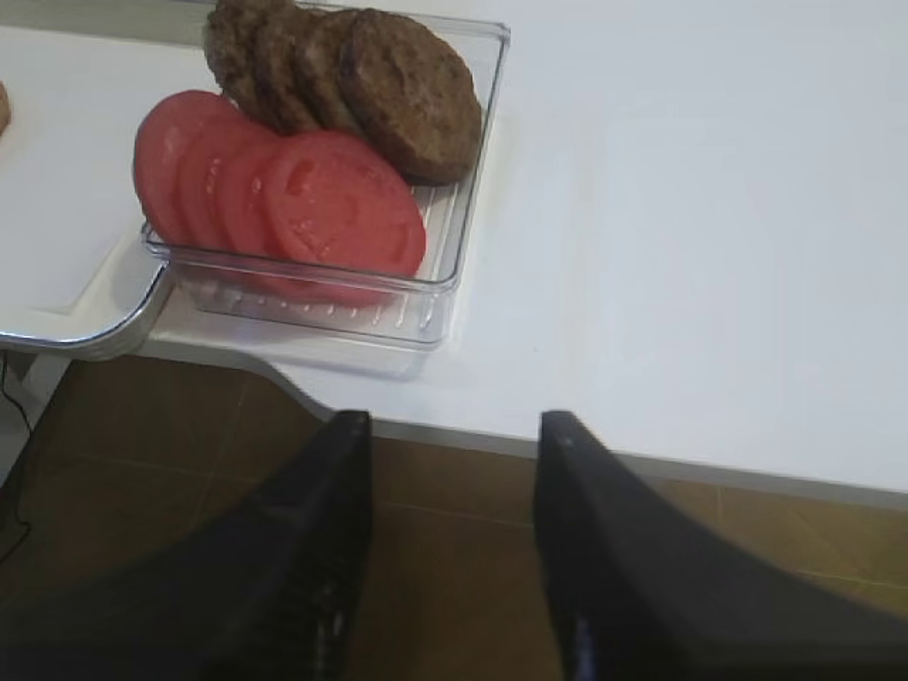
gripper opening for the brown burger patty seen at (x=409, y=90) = 0.088m
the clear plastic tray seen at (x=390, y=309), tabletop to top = 0.051m
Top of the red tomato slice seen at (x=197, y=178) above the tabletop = 0.058m
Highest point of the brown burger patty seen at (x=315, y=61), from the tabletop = 0.065m
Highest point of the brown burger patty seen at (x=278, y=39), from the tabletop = 0.066m
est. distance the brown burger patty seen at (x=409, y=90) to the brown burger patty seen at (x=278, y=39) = 0.067m
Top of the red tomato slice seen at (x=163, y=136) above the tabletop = 0.071m
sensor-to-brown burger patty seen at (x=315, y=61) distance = 0.336m
